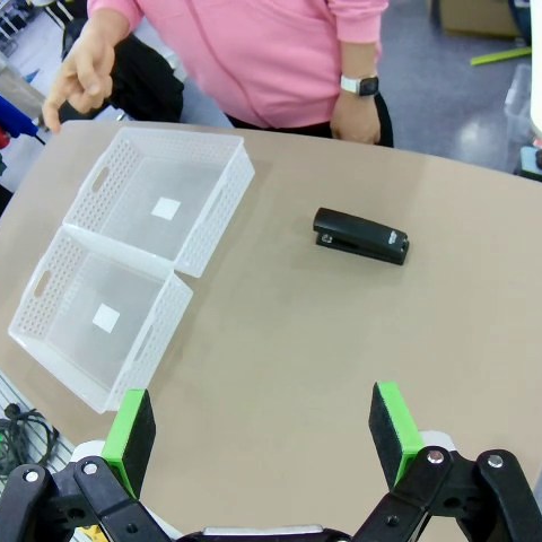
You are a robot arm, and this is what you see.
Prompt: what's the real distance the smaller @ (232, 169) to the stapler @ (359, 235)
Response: 8.2 inches

